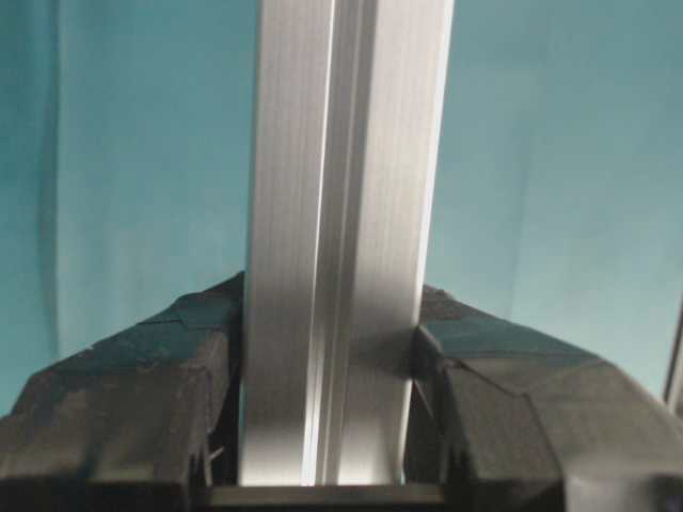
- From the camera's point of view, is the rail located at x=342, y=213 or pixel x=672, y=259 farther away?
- Pixel x=672, y=259
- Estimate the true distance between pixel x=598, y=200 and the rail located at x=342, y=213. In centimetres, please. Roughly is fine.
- 44 cm
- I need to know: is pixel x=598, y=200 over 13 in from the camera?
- Yes
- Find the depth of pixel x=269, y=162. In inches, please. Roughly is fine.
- 4 in
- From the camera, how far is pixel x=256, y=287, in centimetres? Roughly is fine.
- 11 cm
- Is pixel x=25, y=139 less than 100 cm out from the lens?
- Yes
